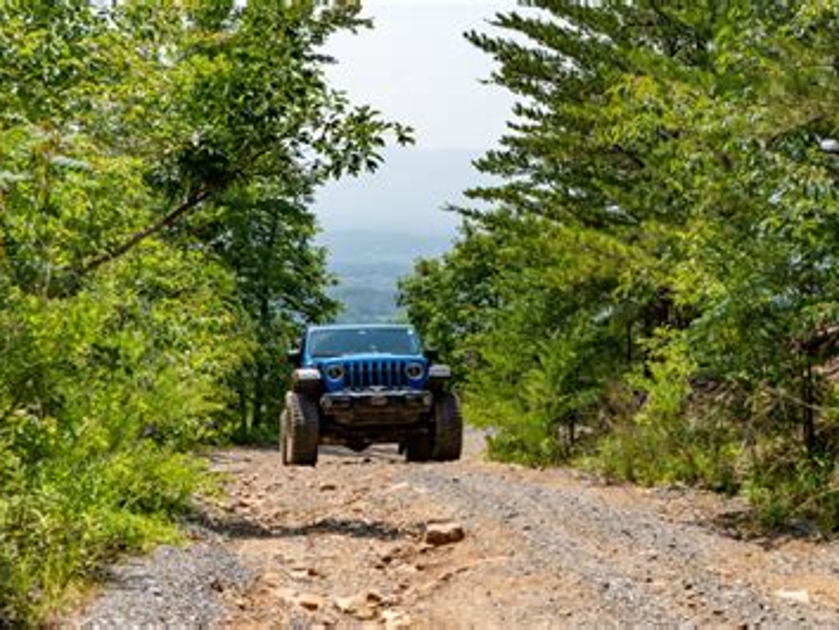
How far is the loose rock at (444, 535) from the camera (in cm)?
947.7
